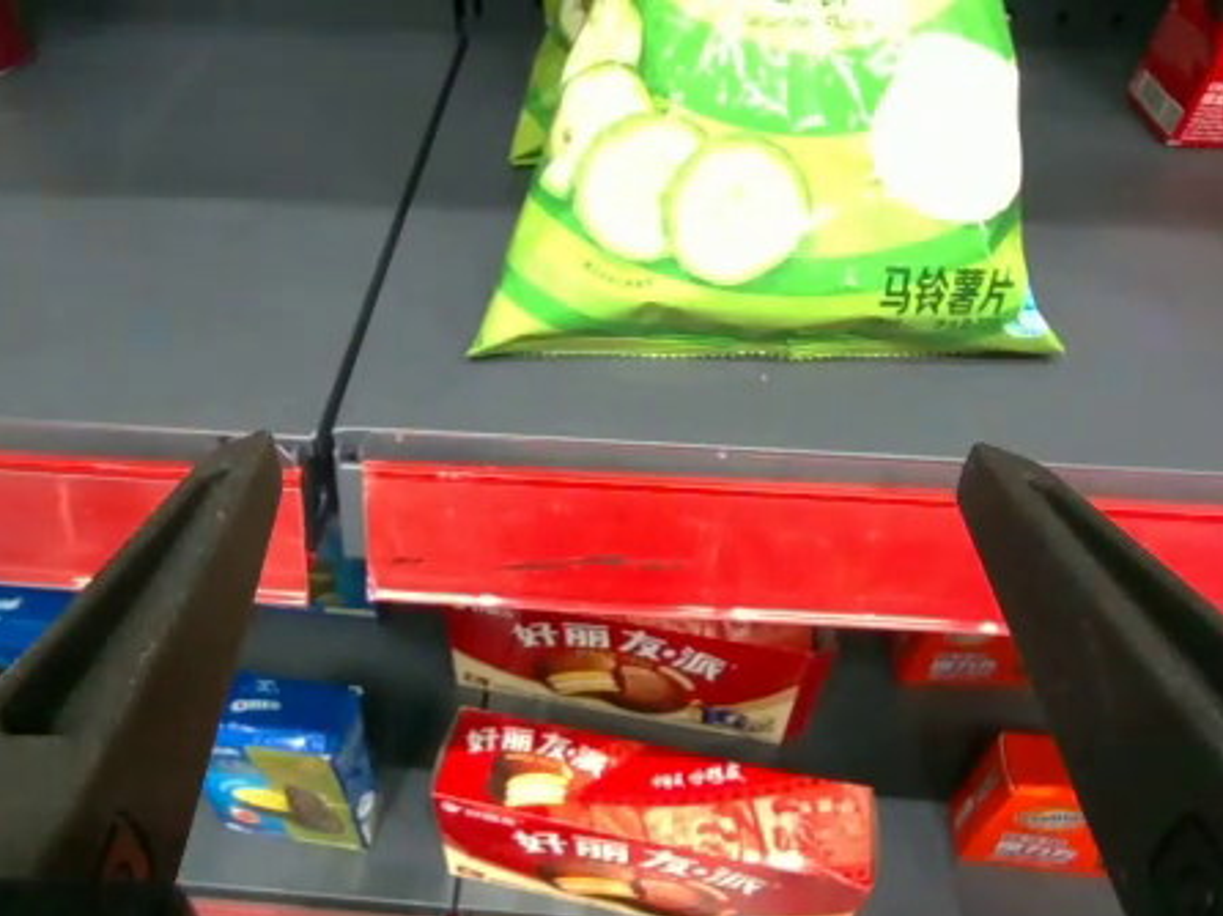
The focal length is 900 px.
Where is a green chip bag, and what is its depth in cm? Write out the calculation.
Location: (771, 209)
Opposite edges: (536, 179), (1018, 179)
Apparent size = 1018 − 536 = 482 px
True size ≈ 13.2 cm
Distance from the camera = focal length × true size ÷ apparent size = 900 × 13.2 ÷ 482 = 24.6 cm
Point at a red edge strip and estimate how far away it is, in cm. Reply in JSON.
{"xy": [596, 544], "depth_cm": 25.1}
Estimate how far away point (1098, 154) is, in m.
0.357
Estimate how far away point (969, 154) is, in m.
0.239
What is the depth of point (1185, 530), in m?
0.240
